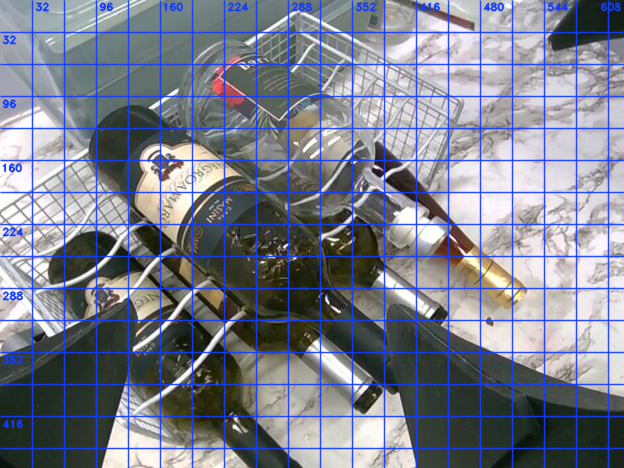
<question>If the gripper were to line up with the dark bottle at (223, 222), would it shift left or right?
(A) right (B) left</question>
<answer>B</answer>
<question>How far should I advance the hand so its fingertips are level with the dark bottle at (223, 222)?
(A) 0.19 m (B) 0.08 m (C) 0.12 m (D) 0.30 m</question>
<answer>C</answer>
